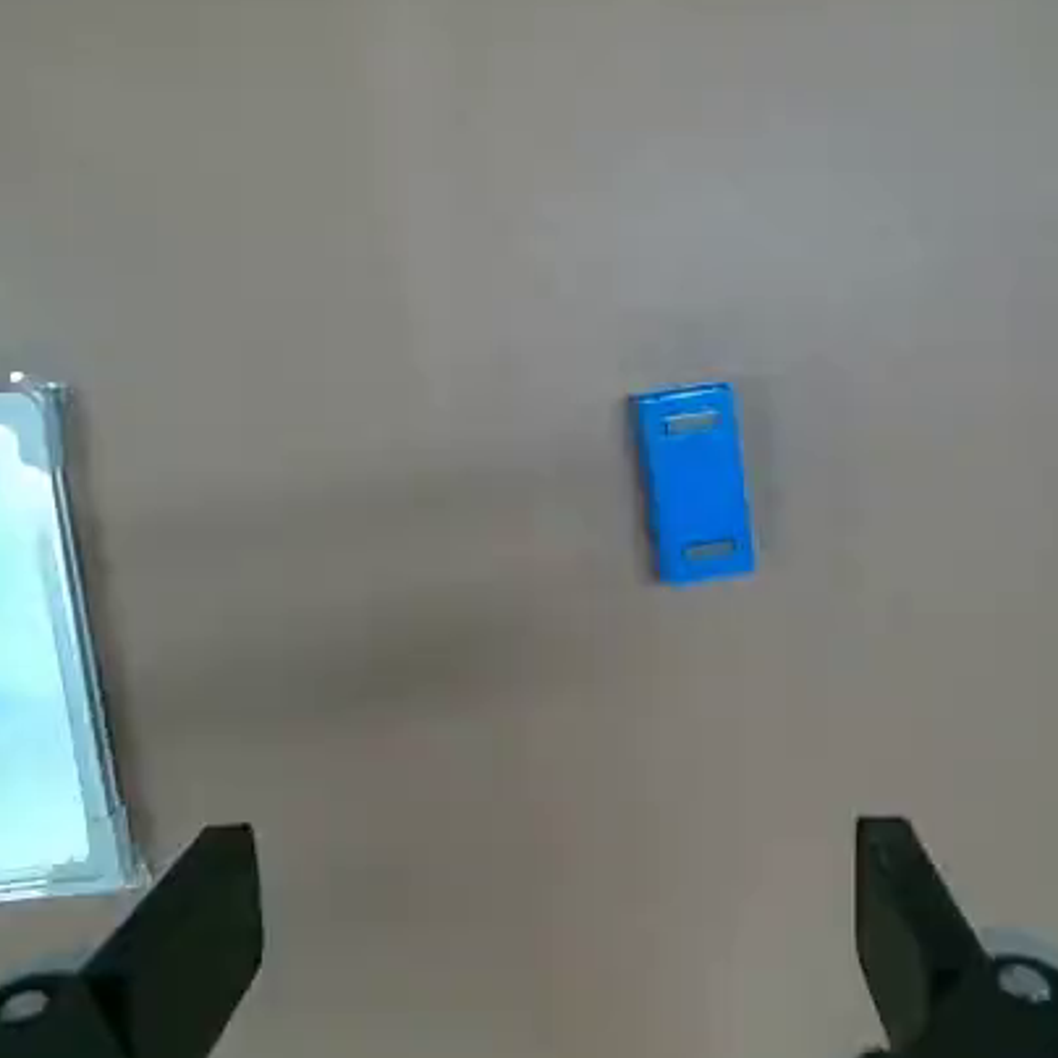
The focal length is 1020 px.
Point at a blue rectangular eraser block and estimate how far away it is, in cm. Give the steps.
Pixel: (684, 425)
Edge pixels: (682, 387), (705, 577)
Apparent size = √((705 − 682)² + (577 − 387)²) = 191 px
Actual size ≈ 10.8 cm
Depth = focal length × actual size ÷ apparent size = 1020 × 10.8 ÷ 191 = 57.7 cm
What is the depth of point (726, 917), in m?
0.625
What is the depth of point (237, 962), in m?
0.133
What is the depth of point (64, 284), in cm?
56.2
